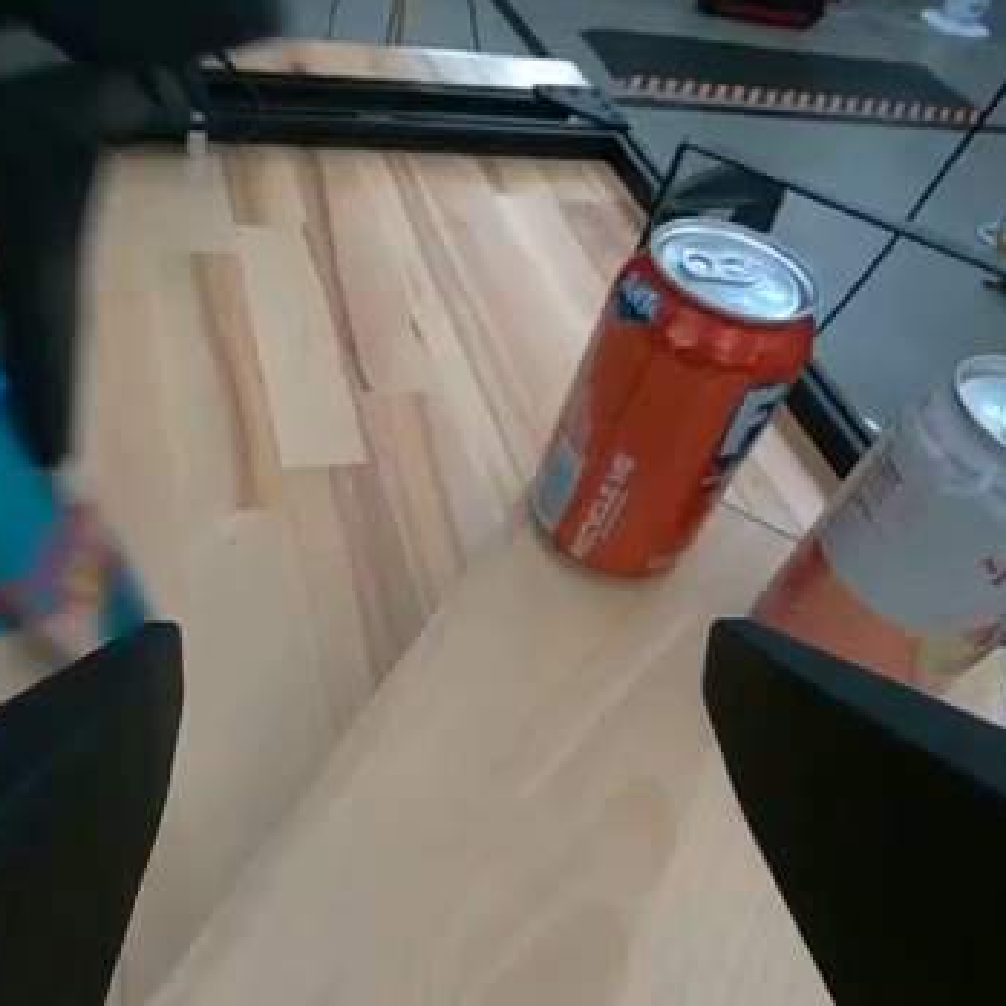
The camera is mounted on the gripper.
- Is the orange can seen at <670, 396> narrow enough to be grasped by fingers that can open only to 3.6 inches?
= Yes
- one word, left or right: which side of the orange can seen at <670, 396> is the pale can seen at <952, 523> on in the picture?
= right
